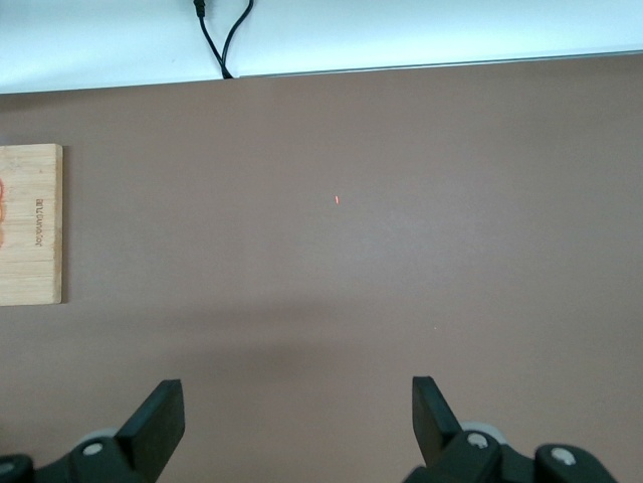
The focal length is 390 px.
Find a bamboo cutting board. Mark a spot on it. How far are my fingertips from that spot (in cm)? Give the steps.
Where the fingertips would meet: pixel (298, 384), depth ≈ 16.4 cm
Bamboo cutting board: pixel (30, 168), depth ≈ 57.5 cm
Forward = object depth − fingertip depth = 57.5 − 16.4 = 41.1 cm
Right of the fingertips ≈ -42.8 cm
Down from the fingertips ≈ -17.1 cm
Distance = √(forward² + right² + down²) = √(41.1² + (-42.8)² + (-17.1)²) = 61.8 cm
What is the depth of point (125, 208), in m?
0.581
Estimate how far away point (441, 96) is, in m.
0.576
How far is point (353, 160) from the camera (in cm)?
57.4
